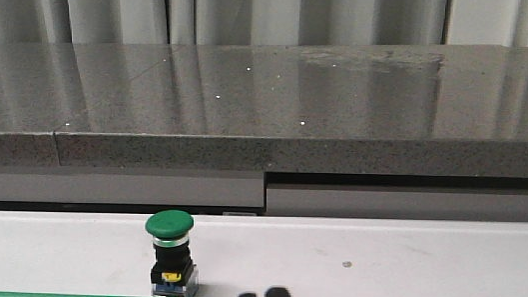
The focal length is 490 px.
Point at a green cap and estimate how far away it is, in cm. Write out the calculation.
Location: (169, 224)
Edge pixels: (146, 224), (193, 224)
Apparent size = 193 - 146 = 47 px
Actual size ~ 3.7 cm
Depth = focal length * actual size / apparent size = 490 * 3.7 / 47 = 38.6 cm
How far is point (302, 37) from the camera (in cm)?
93.8
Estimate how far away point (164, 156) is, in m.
0.528
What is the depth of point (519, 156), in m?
0.497
